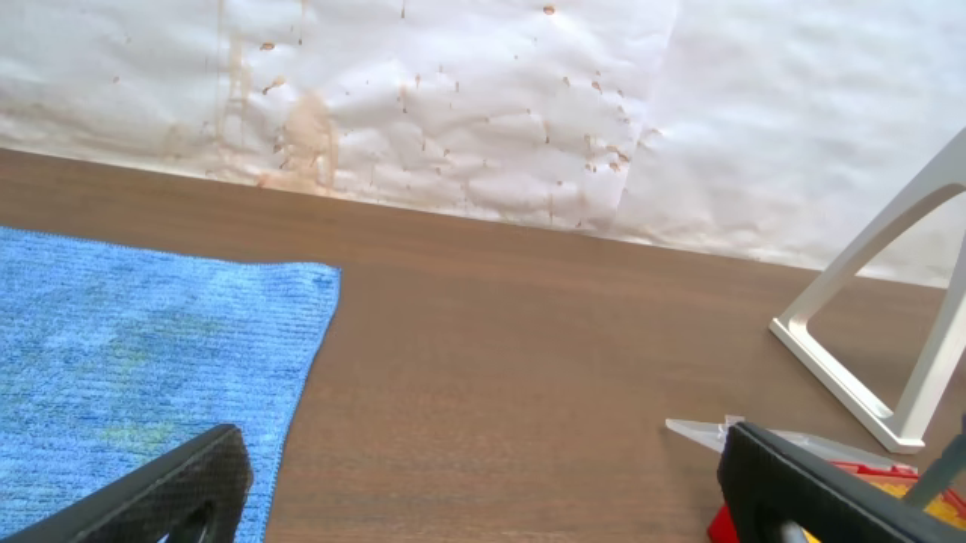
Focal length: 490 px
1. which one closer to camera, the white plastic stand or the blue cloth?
The blue cloth
